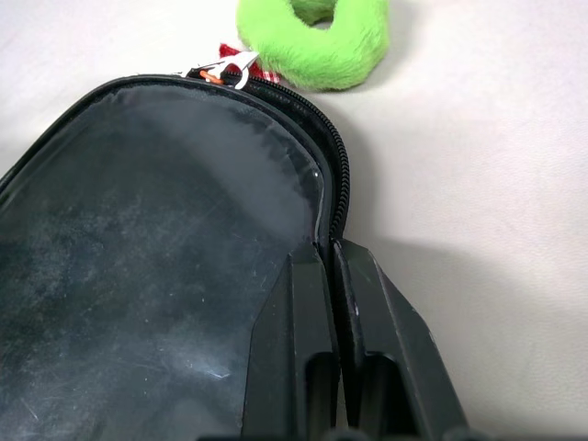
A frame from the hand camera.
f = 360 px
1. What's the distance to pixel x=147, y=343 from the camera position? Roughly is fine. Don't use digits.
eleven centimetres
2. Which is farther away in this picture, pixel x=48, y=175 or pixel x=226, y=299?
pixel x=48, y=175
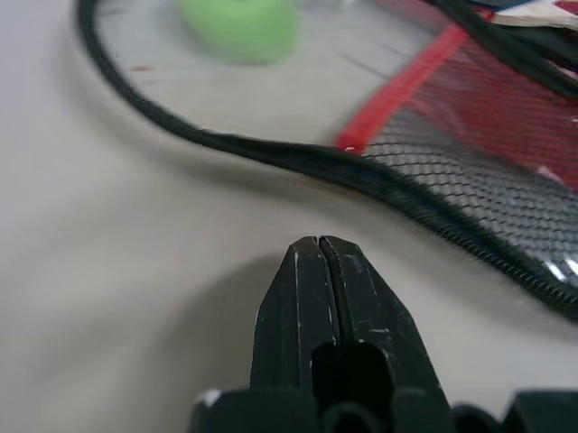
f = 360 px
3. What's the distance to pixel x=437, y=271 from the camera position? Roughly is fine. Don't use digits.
eleven centimetres
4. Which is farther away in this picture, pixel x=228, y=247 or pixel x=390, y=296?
pixel x=228, y=247
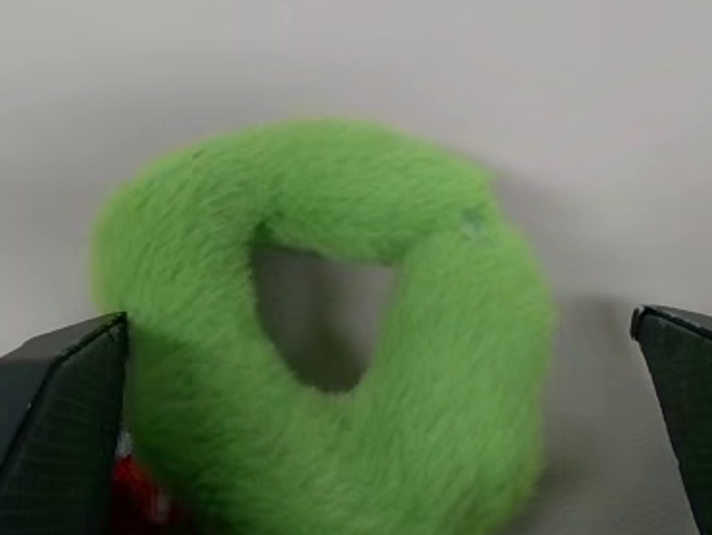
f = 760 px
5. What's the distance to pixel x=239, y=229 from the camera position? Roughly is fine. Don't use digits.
eleven centimetres
